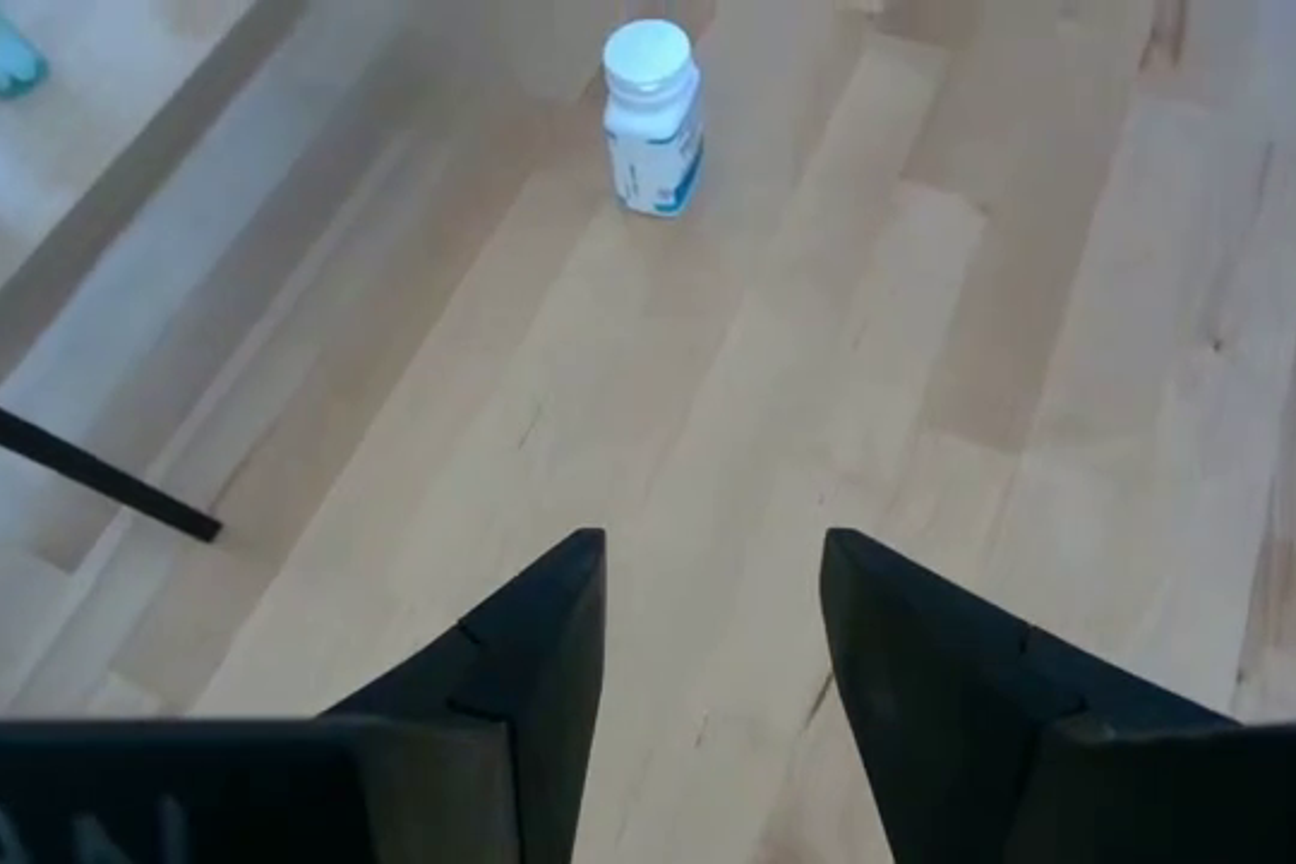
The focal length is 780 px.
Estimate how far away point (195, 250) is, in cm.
43.8
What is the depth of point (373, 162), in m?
0.45
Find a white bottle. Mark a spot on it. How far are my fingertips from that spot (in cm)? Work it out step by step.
Where the fingertips would meet: pixel (713, 574), depth ≈ 11.0 cm
White bottle: pixel (646, 58), depth ≈ 34.0 cm
Ahead = object depth - fingertip depth = 34.0 - 11.0 = 23.0 cm
Right of the fingertips ≈ -0.8 cm
Down from the fingertips ≈ -18.6 cm
Straight-line distance = sqrt(ahead^2 + right^2 + down^2) = sqrt(23.0^2 + (-0.8)^2 + (-18.6)^2) = 29.6 cm
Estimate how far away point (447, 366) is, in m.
0.39
